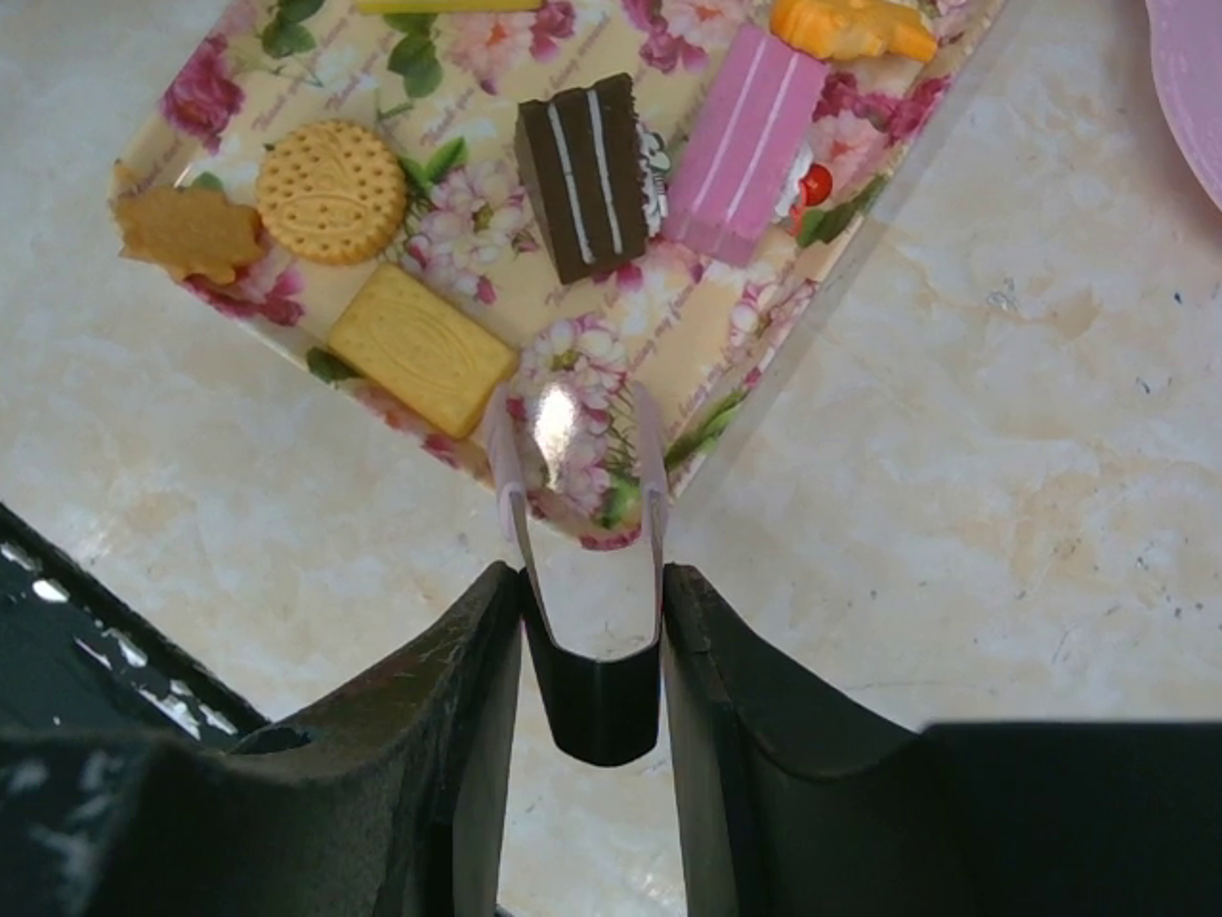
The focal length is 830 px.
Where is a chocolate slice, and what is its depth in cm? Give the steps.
Location: (575, 128)
Edge pixels: (527, 189), (640, 172)
Span in the image = √((640 - 527)² + (189 - 172)²) = 114 px
Real span ≈ 3.3 cm
Depth = focal length · real span / span in the image = 830 · 3.3 / 114 = 24.0 cm
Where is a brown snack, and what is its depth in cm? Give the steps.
Location: (329, 172)
Edge pixels: (256, 192), (405, 192)
Span in the image = 405 - 256 = 149 px
Real span ≈ 4.9 cm
Depth = focal length · real span / span in the image = 830 · 4.9 / 149 = 27.3 cm
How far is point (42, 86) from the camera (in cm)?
28.5
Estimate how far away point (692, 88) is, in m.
0.282
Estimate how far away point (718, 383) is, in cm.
27.7
